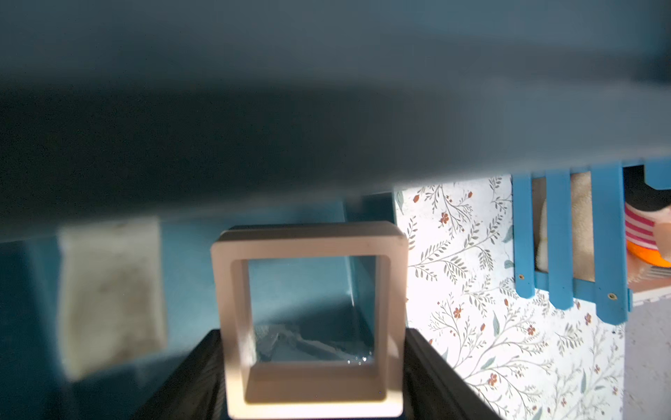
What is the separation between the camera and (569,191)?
27.3 cm

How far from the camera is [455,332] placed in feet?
0.92

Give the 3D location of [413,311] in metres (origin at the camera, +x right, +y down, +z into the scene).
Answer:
(0.107, 0.110, 0.266)

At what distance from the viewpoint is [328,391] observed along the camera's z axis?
0.09 metres

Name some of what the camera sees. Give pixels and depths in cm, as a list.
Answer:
- pale pink brooch box (308,242): 8.3 cm

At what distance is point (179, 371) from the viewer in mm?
70

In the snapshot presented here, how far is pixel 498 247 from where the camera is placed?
301 millimetres

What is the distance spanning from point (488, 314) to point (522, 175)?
176 millimetres

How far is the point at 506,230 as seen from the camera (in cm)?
30.5

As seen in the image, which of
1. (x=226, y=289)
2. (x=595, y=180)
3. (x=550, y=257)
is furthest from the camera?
(x=550, y=257)

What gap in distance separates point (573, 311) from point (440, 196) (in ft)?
0.92

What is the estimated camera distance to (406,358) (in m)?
0.09

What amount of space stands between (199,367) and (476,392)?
362 millimetres

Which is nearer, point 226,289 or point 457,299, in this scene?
point 226,289

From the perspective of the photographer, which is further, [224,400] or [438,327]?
[438,327]

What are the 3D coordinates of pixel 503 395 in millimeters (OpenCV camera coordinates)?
(239, 226, 303)

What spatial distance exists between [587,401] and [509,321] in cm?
20.1

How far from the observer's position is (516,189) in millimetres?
309
